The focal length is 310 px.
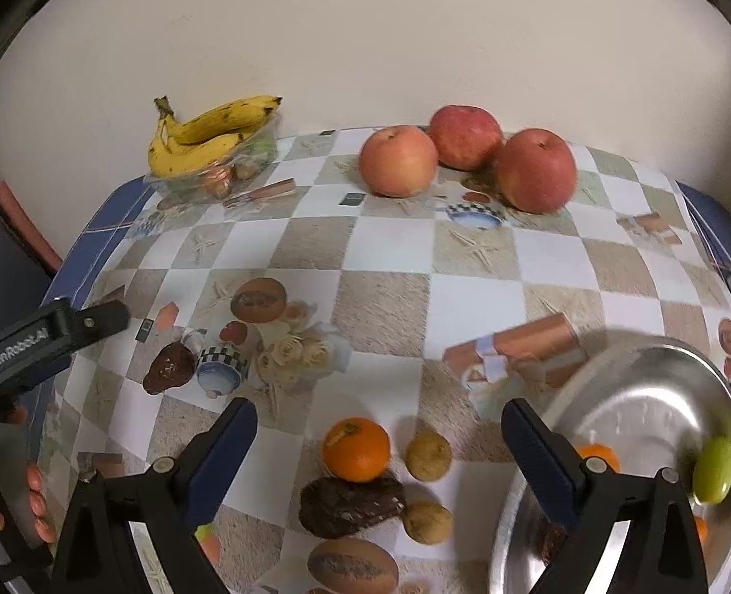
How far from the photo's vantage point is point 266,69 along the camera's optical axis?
308 mm

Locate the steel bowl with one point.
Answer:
(643,371)

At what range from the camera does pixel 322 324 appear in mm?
211

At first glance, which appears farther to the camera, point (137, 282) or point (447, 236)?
point (137, 282)

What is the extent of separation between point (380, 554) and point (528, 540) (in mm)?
84

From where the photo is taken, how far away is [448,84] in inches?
11.66

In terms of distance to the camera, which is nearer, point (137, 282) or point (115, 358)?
point (115, 358)

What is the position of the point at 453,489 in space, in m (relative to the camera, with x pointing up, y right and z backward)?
(-0.106, 0.048, -0.140)

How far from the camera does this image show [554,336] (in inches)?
6.77

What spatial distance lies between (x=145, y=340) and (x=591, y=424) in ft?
1.195

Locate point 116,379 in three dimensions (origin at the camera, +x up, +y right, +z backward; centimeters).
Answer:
(-7.5, -24.4, -21.6)

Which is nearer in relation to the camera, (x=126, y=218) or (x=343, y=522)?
(x=343, y=522)

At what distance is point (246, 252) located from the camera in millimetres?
263

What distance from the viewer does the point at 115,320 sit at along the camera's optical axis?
129 millimetres

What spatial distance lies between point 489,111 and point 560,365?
1.036 ft

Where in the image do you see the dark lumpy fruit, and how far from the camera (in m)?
[350, 506], 0.119 m

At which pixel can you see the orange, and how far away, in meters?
(356, 450), 0.135 meters

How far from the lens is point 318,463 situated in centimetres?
16.1

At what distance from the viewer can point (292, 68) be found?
307 millimetres

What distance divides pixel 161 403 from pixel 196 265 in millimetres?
137
